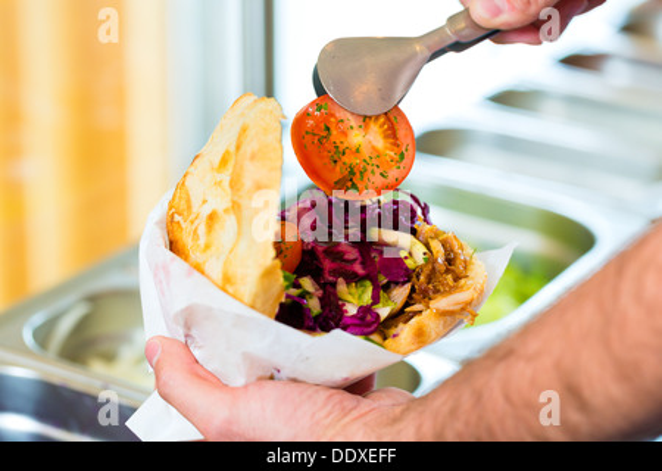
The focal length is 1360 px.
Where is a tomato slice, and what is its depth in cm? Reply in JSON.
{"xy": [353, 149], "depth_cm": 71.9}
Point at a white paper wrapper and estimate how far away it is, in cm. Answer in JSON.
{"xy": [241, 333], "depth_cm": 68.0}
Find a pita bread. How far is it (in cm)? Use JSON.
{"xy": [234, 206], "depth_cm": 68.6}
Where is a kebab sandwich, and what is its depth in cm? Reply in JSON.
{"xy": [319, 236], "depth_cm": 73.5}
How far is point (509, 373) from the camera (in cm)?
63.3
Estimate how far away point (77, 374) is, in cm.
92.6
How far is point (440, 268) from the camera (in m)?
0.739
